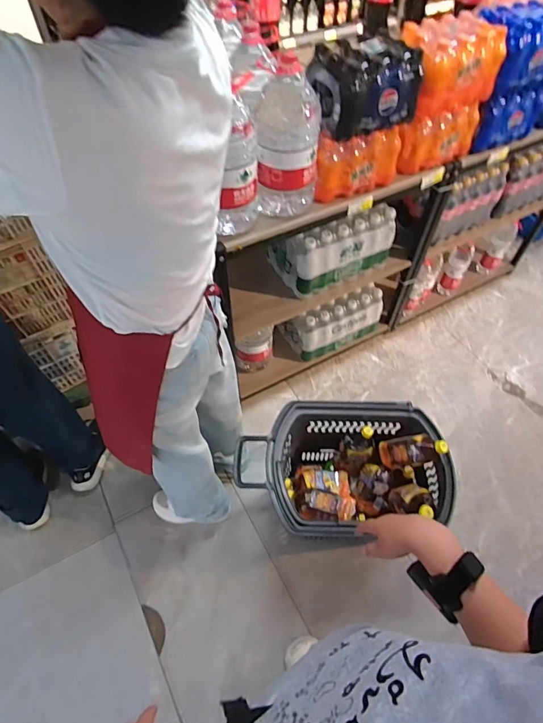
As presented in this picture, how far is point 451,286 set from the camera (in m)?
1.982

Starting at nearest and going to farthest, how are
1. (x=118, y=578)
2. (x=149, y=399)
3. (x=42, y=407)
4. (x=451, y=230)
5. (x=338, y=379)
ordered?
(x=149, y=399), (x=42, y=407), (x=118, y=578), (x=451, y=230), (x=338, y=379)

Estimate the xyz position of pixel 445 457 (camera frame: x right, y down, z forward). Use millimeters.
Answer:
(488, 270, 1165)

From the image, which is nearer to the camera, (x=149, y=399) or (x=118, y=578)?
(x=149, y=399)

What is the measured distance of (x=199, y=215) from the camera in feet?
1.878

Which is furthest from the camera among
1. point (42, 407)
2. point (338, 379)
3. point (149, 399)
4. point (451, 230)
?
point (338, 379)

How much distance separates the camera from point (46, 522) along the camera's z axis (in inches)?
56.57

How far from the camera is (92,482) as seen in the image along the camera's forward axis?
1.473 m

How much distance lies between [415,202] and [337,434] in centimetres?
90.3

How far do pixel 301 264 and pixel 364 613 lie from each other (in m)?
1.091

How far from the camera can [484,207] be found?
1.619 m

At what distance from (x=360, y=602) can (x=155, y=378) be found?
99.5cm

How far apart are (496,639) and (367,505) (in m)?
0.893

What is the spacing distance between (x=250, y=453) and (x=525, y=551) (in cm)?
97.9

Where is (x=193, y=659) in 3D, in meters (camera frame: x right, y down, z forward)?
(-0.233, 0.890, 1.240)

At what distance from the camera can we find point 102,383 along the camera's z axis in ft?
2.558

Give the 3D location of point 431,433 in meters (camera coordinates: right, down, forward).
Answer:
(0.476, 0.216, 1.238)

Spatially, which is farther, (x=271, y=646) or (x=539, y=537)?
(x=539, y=537)

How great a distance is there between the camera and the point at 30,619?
123.2cm

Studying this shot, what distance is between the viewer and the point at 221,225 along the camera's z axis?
1.075 meters

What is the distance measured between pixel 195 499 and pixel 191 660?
0.471m

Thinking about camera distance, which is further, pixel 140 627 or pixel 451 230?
pixel 451 230

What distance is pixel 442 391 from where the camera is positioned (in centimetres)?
176.4
